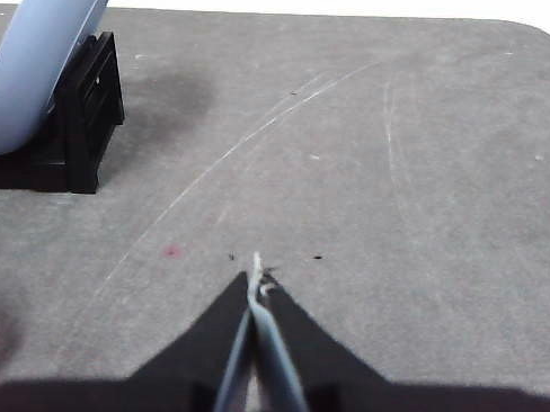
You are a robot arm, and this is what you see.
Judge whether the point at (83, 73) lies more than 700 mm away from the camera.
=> nope
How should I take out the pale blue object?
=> Grip it by its exposed edge and lift it gently out of its holder.
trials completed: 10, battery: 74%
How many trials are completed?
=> 10 trials
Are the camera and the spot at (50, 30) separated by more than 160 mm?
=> yep
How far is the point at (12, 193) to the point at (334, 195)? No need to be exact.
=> 226 mm
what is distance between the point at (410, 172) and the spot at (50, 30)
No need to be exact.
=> 274 mm
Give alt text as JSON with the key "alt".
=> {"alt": "A wrist camera view of a scuffed grey surface, with a pale blue rounded object in a black holder at the upper left and dark gripper jaws at the bottom."}
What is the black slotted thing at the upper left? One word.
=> Rack
